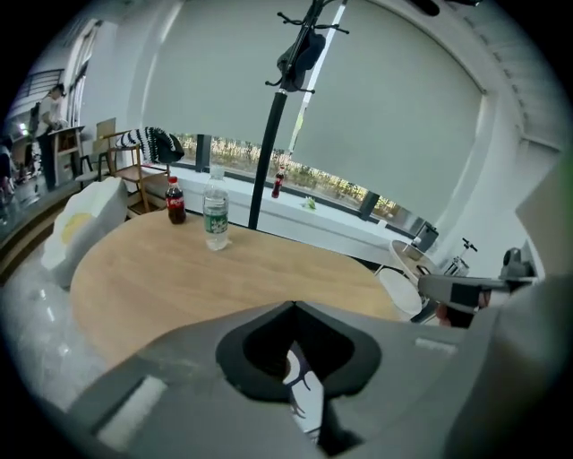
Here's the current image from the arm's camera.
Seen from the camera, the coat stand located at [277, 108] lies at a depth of 17 inches.
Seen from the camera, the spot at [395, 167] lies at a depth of 35 inches.
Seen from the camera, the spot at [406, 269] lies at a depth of 23 inches.
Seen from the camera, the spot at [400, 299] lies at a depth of 28 inches.
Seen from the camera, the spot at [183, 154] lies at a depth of 29 inches.
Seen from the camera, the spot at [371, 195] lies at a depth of 43 inches.
